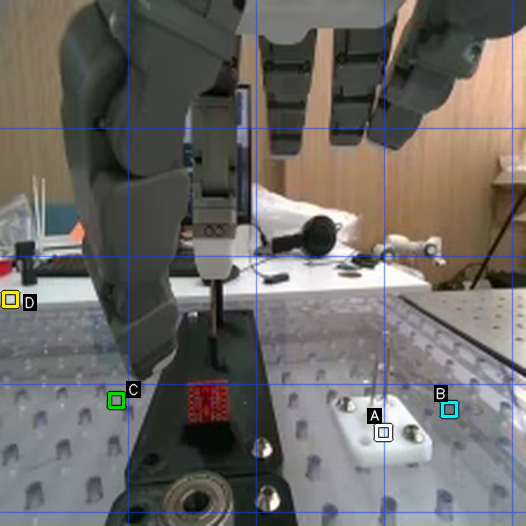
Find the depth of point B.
Around 18.8 cm
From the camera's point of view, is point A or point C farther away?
Point C
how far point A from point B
Around 5.9 cm
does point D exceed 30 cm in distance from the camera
Yes
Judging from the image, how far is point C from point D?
Around 61.0 cm
